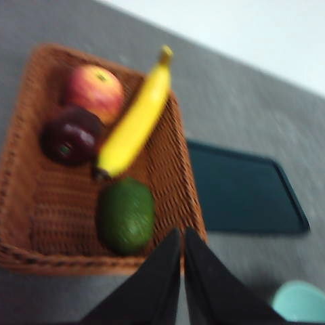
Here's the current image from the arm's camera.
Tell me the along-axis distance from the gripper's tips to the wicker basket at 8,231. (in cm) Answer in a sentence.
For the fingertips to be even with the wicker basket at 8,231, the arm must advance 10.4 cm.
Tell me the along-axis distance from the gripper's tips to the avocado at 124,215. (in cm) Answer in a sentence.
For the fingertips to be even with the avocado at 124,215, the arm must advance 15.4 cm.
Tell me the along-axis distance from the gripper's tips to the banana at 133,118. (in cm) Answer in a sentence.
For the fingertips to be even with the banana at 133,118, the arm must advance 27.7 cm.
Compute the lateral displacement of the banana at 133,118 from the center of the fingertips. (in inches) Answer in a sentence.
The horizontal offset in the image from the tool tip to the banana at 133,118 is 2.5 in to the left.
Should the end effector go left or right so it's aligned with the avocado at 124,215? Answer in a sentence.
Relative to the gripper, the avocado at 124,215 is on the left.
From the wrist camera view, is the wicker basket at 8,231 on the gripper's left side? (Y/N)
Y.
